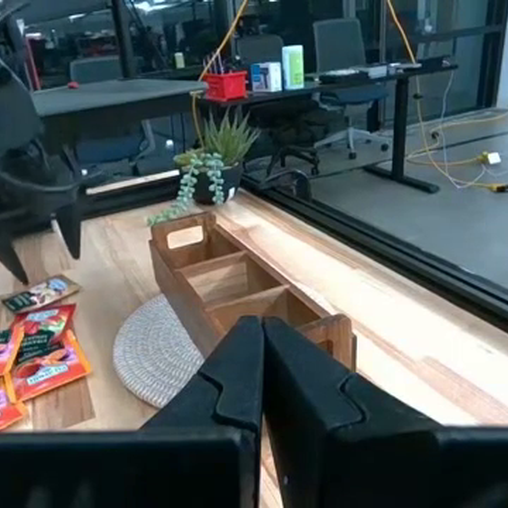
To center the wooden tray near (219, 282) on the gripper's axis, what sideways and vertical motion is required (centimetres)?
left by 1.6 cm, down by 11.4 cm

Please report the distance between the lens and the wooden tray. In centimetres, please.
41.6 cm

